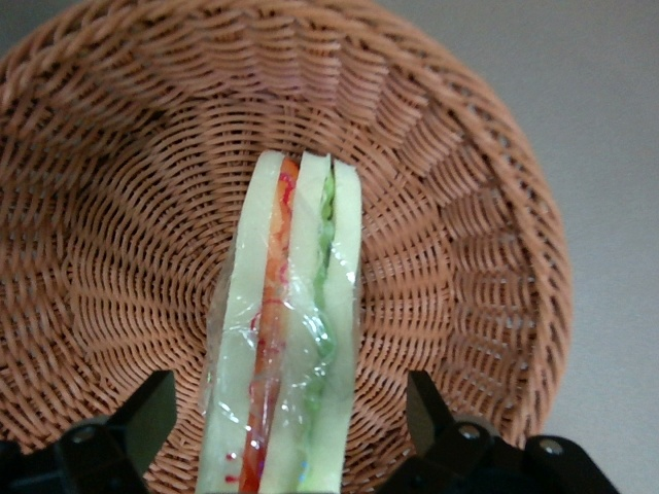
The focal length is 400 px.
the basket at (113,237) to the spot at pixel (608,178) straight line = 10.5 inches
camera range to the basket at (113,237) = 8.5 inches
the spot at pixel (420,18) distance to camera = 7.8 inches
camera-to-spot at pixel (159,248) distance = 8.5 inches
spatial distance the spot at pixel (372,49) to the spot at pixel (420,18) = 2.6 inches
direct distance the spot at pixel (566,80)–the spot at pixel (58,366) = 12.4 inches
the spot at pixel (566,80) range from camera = 7.9 inches
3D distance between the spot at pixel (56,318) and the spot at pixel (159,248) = 2.9 inches
